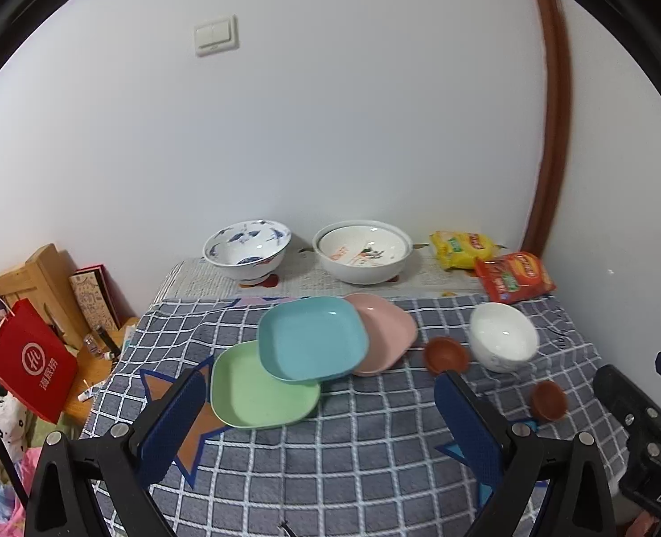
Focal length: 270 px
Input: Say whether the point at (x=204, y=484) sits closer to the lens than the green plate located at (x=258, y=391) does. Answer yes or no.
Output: Yes.
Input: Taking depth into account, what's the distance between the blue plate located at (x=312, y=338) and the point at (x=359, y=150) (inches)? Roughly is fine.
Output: 16 inches.
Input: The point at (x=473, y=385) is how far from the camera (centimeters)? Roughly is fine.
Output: 32 centimeters.
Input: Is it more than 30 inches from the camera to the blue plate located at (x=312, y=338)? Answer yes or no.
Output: No.
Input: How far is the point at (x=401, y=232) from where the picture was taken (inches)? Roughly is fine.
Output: 23 inches.
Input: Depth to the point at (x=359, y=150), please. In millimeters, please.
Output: 550 millimeters.
